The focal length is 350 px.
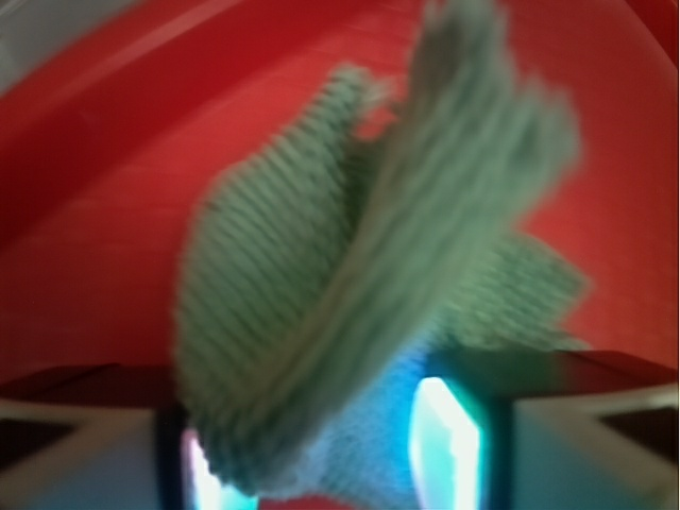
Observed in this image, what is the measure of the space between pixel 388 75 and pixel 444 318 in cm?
6.0

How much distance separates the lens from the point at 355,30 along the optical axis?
88 mm

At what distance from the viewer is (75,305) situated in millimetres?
71

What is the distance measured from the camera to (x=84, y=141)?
0.222ft

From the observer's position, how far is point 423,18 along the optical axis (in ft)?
0.29

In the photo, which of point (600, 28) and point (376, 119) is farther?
point (600, 28)

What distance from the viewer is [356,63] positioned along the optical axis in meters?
0.09

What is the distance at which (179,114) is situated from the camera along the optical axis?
77 mm

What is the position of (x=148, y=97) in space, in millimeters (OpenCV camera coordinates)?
(-36, -34, 70)

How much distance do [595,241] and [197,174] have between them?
10.3 centimetres

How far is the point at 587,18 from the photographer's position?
0.10 metres

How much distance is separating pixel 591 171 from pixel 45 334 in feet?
0.46

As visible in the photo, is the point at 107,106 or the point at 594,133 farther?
the point at 594,133

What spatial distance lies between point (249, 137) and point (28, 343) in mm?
65

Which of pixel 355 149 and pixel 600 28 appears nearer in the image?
pixel 355 149

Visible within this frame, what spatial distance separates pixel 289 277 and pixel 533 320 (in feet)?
0.19

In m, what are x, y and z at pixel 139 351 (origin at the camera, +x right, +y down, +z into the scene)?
(-0.038, 0.019, 0.071)

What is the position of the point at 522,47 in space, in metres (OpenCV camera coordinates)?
(0.057, -0.061, 0.094)

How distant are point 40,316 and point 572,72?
0.500 ft

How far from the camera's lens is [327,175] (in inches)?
3.00

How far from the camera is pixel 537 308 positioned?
8.1cm
